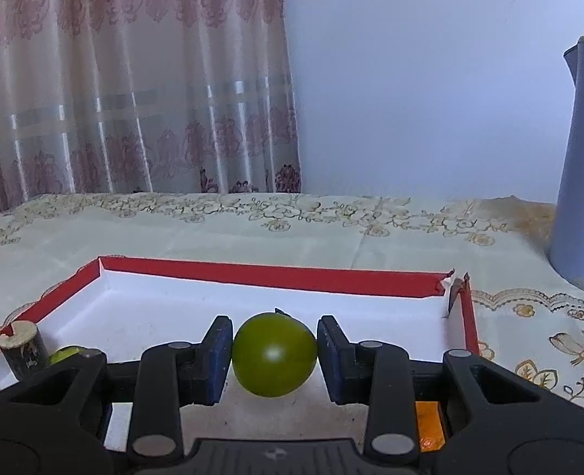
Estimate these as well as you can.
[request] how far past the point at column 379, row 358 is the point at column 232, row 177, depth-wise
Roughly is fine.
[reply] 1169 mm more distance.
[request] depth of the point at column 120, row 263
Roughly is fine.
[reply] Roughly 357 mm.
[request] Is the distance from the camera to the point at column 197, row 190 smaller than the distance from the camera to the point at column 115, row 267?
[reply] No
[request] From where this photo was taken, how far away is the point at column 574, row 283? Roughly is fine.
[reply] Roughly 315 mm.
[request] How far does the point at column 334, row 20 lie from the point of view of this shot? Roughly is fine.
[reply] Maybe 1064 mm.
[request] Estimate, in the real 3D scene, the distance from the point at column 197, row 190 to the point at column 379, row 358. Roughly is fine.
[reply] Estimated: 1112 mm.
